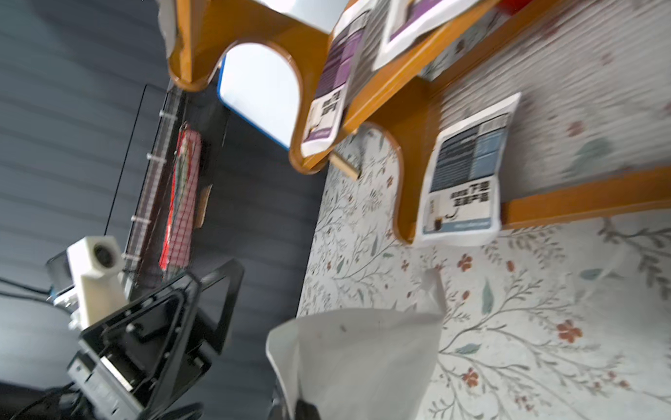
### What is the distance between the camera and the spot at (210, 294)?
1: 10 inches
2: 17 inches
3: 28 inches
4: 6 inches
1

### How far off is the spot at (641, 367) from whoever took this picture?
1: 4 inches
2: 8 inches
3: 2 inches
2

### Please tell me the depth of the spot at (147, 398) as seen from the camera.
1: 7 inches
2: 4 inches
1

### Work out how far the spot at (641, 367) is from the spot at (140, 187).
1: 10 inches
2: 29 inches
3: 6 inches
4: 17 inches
2

